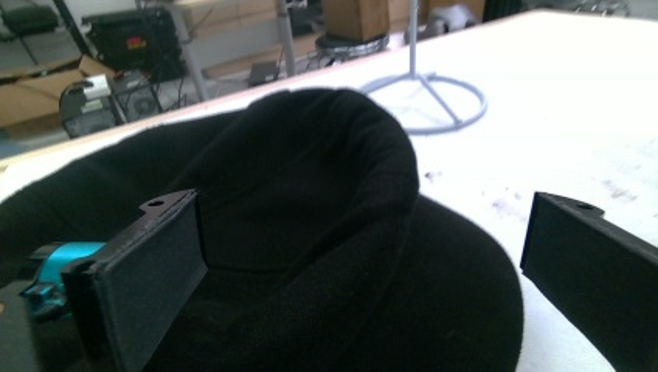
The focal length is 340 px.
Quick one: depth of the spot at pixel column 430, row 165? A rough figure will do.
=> 10 in.
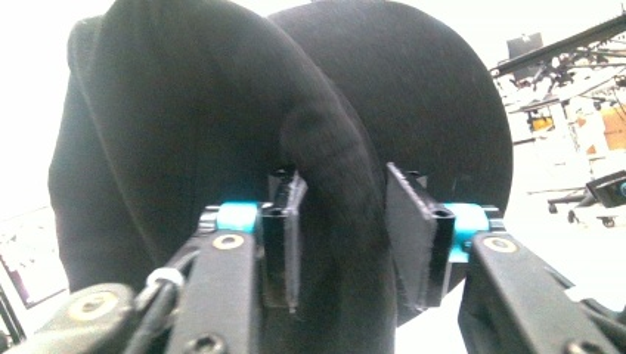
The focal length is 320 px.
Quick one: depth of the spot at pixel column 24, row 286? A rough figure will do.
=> 46 in.
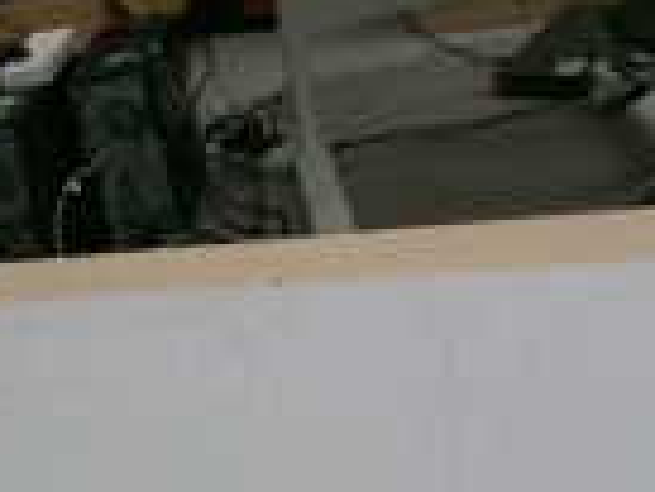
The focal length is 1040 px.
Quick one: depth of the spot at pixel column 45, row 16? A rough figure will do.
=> 95 in.
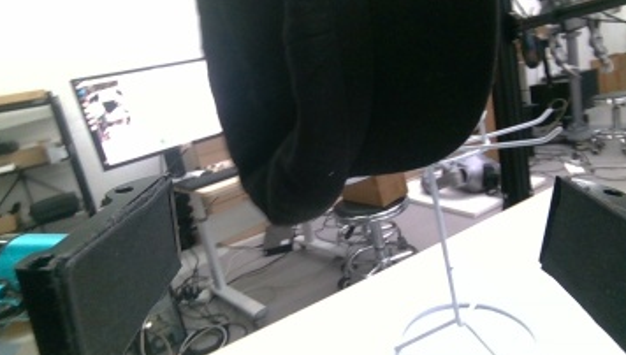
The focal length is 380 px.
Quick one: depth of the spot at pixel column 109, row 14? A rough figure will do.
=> 102 in.
